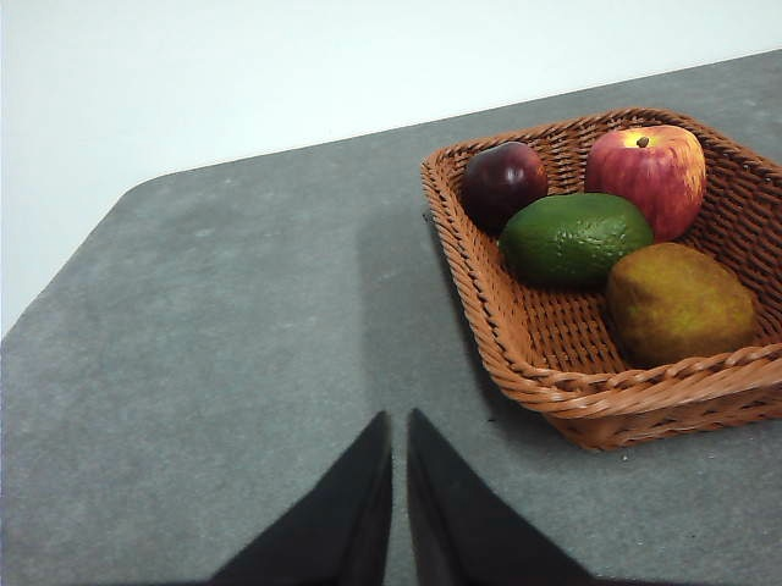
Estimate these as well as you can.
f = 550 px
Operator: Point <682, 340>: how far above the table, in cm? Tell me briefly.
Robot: Relative to the table, the height of point <682, 340> is 4 cm.
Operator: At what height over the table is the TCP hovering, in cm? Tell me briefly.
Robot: The fingertips are 12 cm off the table.
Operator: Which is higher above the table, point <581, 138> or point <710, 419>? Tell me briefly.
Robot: The one that's higher is point <581, 138>.
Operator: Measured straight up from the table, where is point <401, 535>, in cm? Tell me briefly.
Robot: Measured up from the table, point <401, 535> is at 0 cm.
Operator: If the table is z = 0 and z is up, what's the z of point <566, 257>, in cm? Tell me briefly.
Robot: Measured up from the table, point <566, 257> is at 4 cm.
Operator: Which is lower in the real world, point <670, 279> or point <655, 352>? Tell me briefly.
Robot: Of point <670, 279> and point <655, 352>, point <655, 352> is lower.
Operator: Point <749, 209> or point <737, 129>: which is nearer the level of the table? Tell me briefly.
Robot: The one that's lower is point <737, 129>.
